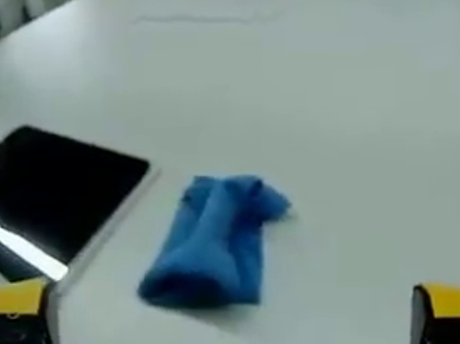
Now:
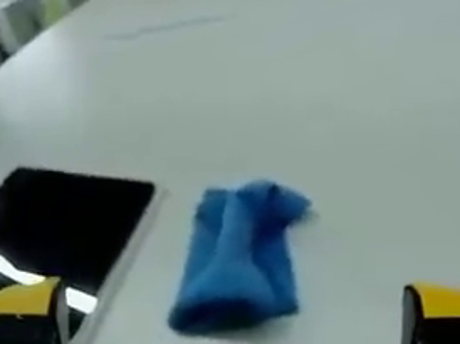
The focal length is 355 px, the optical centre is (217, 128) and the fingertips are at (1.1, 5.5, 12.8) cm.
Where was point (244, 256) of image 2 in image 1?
[220, 241]
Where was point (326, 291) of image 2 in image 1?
[293, 288]
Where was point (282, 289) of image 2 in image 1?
[249, 279]
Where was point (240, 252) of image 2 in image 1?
[218, 236]
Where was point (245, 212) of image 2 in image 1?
[229, 201]
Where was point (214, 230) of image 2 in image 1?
[196, 212]
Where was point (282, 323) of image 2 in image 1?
[245, 310]
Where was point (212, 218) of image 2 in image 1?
[196, 202]
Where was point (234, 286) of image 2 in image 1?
[206, 265]
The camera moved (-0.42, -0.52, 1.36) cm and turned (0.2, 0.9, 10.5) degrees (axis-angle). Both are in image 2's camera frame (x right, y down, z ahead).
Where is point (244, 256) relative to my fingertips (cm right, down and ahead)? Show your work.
In image 1: (220, 241)
Lens distortion: too large to triangulate
Depth: about 17.9 cm
Right of the camera: about 1.4 cm
Down from the camera: about 6.8 cm
Offset = (right, down, depth) - fingertips = (1.4, 6.8, 17.9) - (1.1, 5.5, 12.8) = (0.3, 1.3, 5.1) cm
If I closed now, would that point be between the fingertips? no
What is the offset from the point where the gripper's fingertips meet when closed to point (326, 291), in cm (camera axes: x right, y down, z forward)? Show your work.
In image 1: (293, 288)
Lens distortion: too large to triangulate
Depth: about 18.4 cm
Right of the camera: about 6.3 cm
Down from the camera: about 9.5 cm
Offset = (right, down, depth) - fingertips = (6.3, 9.5, 18.4) - (1.1, 5.5, 12.8) = (5.2, 4.0, 5.6) cm
If I closed now, would that point be between the fingertips? no
